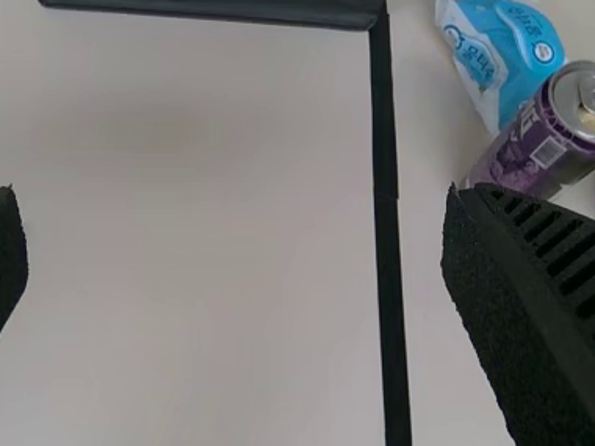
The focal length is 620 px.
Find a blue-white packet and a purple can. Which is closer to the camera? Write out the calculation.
Blue-white packet: at (504, 46), depth ≈ 47.2 cm
Purple can: at (581, 118), depth ≈ 33.9 cm
Depths: 33.9 < 47.2
Answer: purple can
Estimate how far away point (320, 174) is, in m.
0.473
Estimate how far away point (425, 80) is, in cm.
51.7
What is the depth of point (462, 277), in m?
0.106
